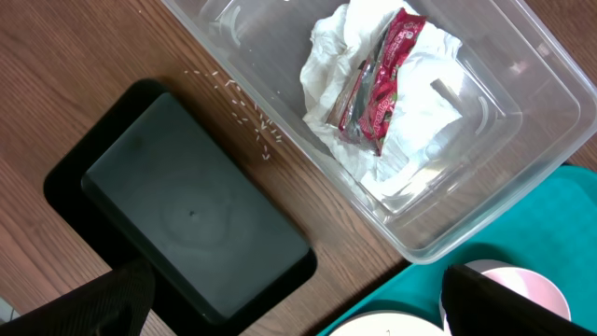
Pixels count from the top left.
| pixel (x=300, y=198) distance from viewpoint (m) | 0.352 |
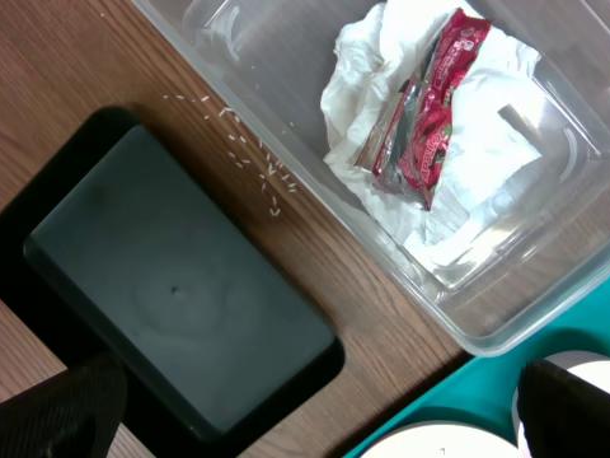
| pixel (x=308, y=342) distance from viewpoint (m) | 0.359 |
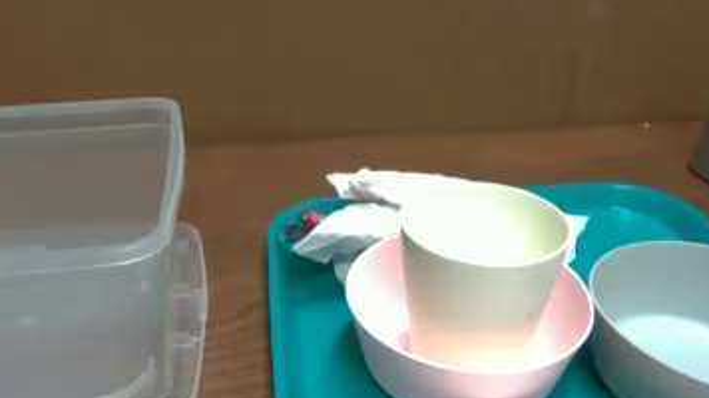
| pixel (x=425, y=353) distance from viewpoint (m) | 0.308 |
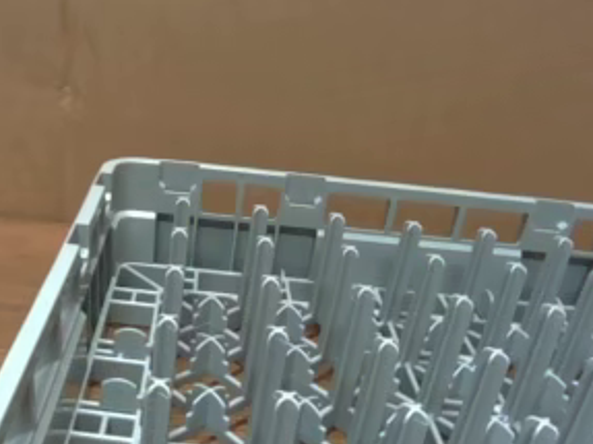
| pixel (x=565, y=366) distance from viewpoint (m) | 0.471 |
